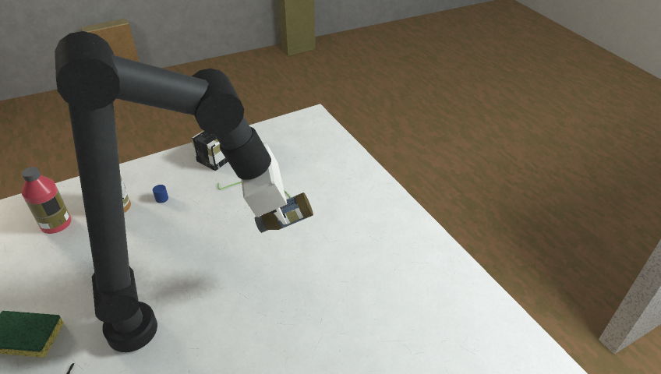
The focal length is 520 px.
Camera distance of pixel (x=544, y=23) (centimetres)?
388 centimeters, roughly.
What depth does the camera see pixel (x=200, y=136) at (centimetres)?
Roughly 125 centimeters.
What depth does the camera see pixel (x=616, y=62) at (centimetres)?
Looks like 343 centimeters.
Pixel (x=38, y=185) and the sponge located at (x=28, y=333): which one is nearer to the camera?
Closer: the sponge located at (x=28, y=333)
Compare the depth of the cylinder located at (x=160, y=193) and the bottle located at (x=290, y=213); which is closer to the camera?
Going with the bottle.
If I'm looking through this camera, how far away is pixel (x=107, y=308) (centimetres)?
I'd estimate 82 centimeters.
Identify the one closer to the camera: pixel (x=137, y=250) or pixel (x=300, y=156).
Pixel (x=137, y=250), by the look of it.
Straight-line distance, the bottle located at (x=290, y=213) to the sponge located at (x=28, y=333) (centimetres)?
They're about 50 centimeters apart.
